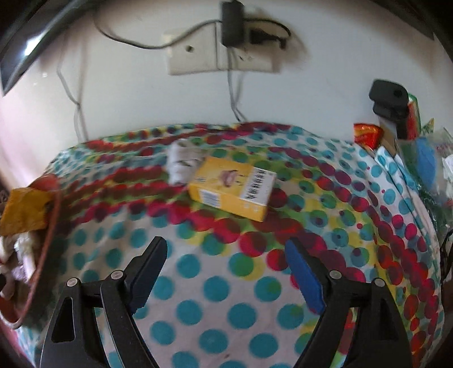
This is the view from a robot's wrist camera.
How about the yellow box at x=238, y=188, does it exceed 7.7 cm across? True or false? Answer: false
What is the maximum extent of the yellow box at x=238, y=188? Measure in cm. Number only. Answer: 8.4
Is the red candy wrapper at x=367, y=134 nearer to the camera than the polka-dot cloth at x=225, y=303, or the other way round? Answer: polka-dot cloth
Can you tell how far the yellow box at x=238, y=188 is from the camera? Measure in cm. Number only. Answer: 17.6
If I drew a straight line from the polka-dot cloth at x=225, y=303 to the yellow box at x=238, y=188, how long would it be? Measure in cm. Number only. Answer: 11.2
